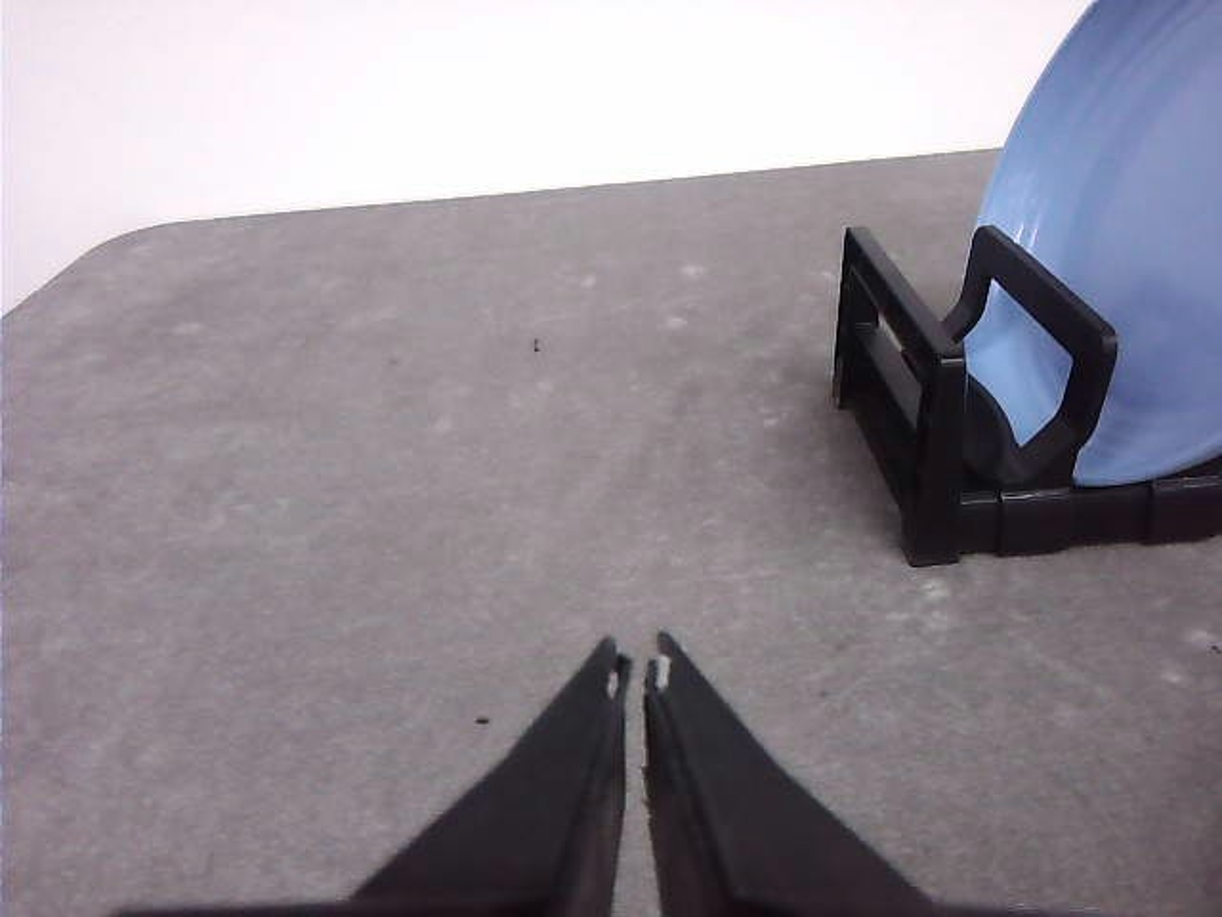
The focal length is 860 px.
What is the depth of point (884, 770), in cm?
23.5
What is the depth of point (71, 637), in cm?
30.5
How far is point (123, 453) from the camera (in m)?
0.41
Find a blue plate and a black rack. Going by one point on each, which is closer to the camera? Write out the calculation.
Blue plate: at (1104, 186), depth ≈ 35.0 cm
Black rack: at (969, 488), depth ≈ 30.4 cm
Compare the depths: 30.4 < 35.0
Answer: black rack
